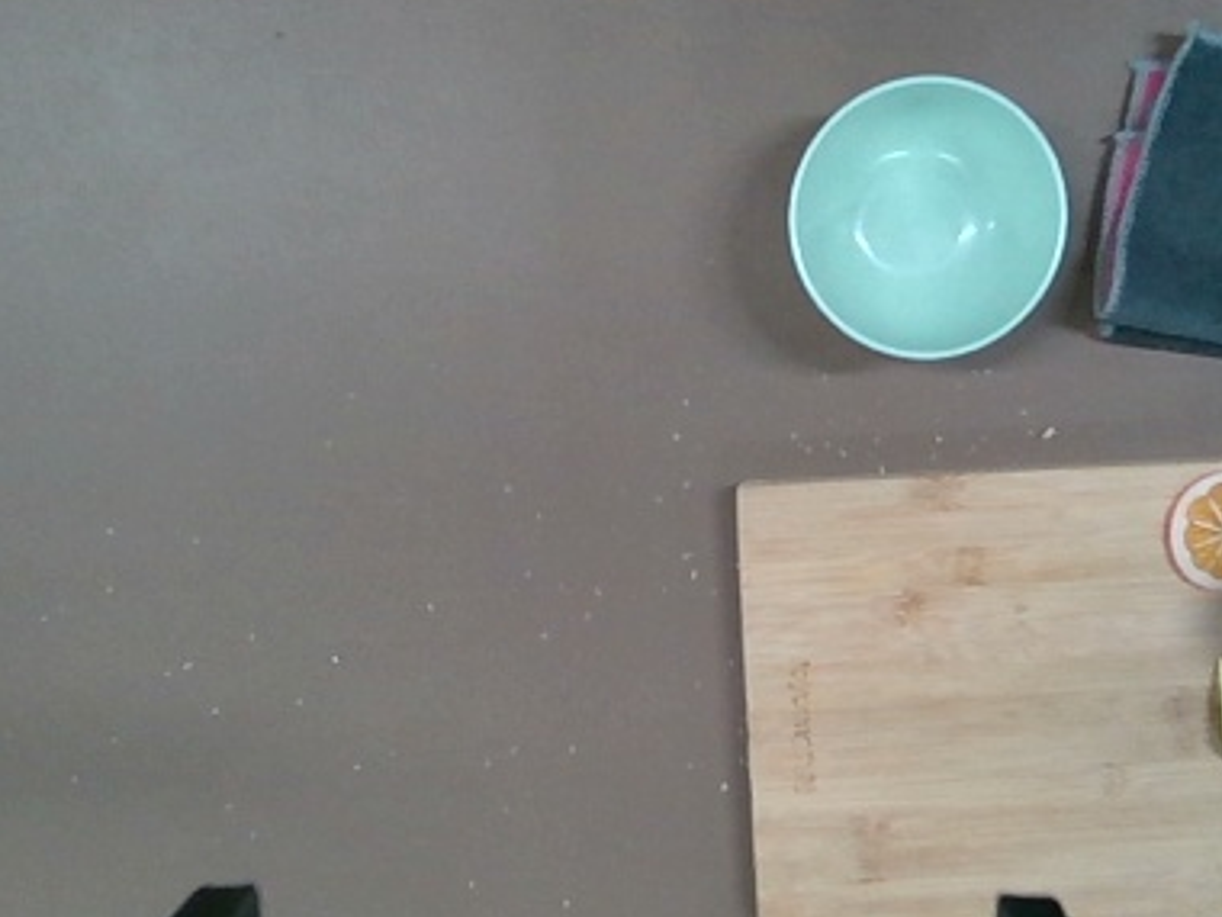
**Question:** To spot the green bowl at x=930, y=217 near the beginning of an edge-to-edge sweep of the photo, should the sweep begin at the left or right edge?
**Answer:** right

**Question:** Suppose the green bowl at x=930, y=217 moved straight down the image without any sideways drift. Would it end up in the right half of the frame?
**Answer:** yes

